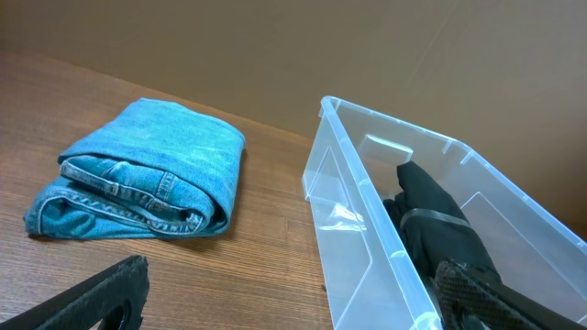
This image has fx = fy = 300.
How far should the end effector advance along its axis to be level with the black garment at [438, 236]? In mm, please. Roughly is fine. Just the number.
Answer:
174
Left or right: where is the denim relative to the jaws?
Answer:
left
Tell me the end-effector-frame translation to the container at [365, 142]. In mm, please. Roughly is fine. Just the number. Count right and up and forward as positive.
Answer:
(112, -105, 376)
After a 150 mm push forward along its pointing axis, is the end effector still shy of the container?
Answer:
Yes.
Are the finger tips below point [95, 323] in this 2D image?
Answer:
No.
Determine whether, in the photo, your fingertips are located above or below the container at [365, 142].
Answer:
Below.
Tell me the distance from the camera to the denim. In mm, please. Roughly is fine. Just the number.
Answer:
281
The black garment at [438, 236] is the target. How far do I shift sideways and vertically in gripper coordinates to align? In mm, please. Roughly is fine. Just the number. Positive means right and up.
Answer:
(150, -130)
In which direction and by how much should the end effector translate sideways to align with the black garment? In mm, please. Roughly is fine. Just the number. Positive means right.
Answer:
150
